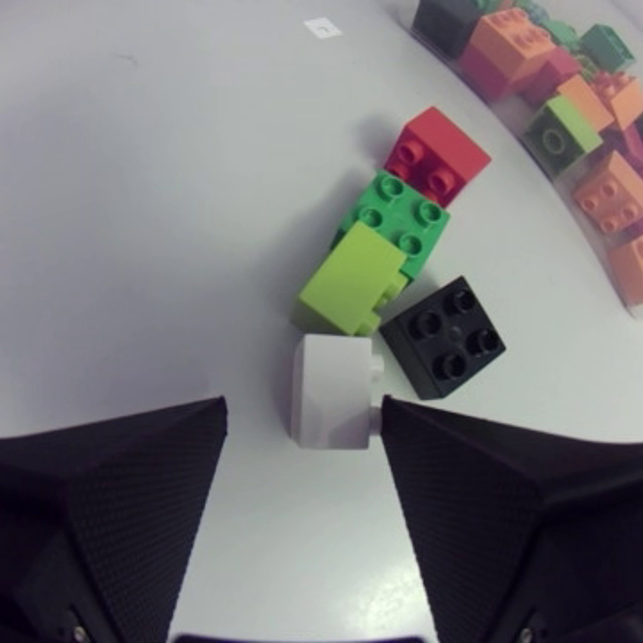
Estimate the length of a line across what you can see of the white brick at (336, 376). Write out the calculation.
Physical span ≈ 3.2 cm
Edges: (331, 448), (339, 336)
Apparent span = √((339 − 331)² + (448 − 336)²) = 112 px
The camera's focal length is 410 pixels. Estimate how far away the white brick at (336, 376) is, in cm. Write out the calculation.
Distance from the camera = focal length × physical span / apparent span = 410 × 3.2 / 112 = 11.7 cm
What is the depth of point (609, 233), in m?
0.155
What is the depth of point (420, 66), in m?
0.189
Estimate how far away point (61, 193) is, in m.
0.146
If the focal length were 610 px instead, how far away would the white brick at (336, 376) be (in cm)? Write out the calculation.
Distance from the camera = focal length × physical span / apparent span = 610 × 3.2 / 112 = 17.4 cm
